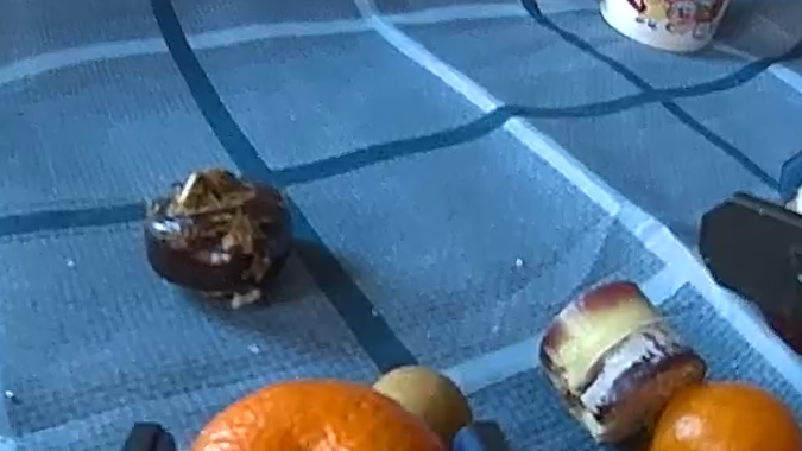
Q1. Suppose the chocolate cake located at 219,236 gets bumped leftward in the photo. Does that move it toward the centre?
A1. no

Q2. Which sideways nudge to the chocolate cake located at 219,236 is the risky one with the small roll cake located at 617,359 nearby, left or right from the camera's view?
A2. right

